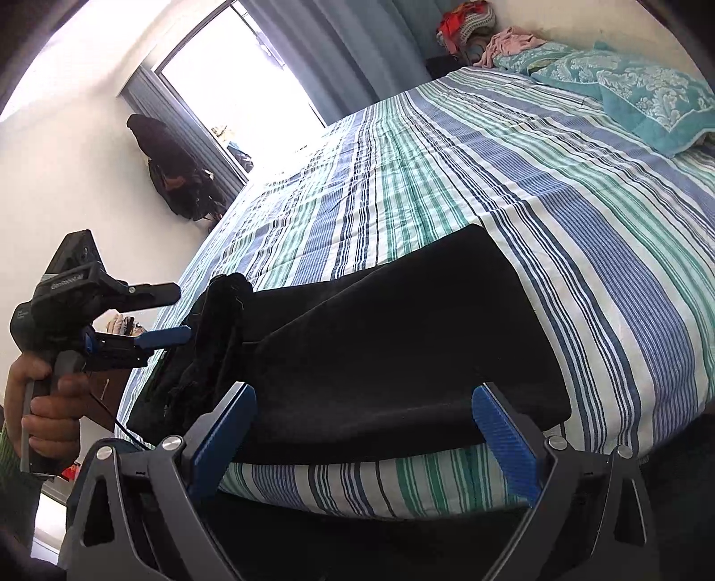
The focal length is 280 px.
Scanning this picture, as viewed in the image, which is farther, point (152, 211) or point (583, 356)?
point (152, 211)

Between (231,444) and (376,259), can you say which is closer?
(231,444)

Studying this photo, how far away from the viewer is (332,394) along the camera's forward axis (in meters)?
0.203

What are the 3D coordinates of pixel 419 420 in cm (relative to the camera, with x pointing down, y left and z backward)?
(6.6, -3.4, -15.0)

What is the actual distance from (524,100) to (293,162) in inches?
38.50

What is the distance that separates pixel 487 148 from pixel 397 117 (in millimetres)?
589

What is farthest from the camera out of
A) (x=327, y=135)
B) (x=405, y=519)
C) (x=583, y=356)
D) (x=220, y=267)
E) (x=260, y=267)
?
(x=327, y=135)

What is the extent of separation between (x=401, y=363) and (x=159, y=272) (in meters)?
2.468

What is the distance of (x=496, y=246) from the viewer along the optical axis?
209 millimetres

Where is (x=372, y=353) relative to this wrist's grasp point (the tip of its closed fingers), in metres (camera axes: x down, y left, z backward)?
(-0.001, -0.007, -0.080)

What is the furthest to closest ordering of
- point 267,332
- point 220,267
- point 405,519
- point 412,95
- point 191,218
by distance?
point 191,218
point 412,95
point 220,267
point 267,332
point 405,519

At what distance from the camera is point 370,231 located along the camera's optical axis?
1.217ft

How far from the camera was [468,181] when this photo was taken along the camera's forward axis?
0.344 metres

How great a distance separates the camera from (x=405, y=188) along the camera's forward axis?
0.407m

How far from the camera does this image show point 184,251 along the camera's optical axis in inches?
85.93

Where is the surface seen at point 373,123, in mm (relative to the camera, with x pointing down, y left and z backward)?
(-745, -48, -932)

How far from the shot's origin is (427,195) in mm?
368

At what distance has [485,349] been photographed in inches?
6.61

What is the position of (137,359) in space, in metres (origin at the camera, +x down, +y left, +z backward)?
(0.050, 0.215, -0.195)

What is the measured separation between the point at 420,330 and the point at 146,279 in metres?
2.398

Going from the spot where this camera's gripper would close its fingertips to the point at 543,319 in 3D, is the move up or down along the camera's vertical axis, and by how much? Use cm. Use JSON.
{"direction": "up", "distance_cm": 2.8}

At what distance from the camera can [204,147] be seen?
211.9cm

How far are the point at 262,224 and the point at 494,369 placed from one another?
2.220 feet

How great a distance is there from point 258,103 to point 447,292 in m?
3.341

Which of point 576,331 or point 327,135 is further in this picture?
point 327,135

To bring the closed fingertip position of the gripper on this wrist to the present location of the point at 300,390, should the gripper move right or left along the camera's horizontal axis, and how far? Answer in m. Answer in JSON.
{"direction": "left", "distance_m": 0.052}

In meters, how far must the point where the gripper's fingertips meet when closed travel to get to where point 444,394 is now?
0.064
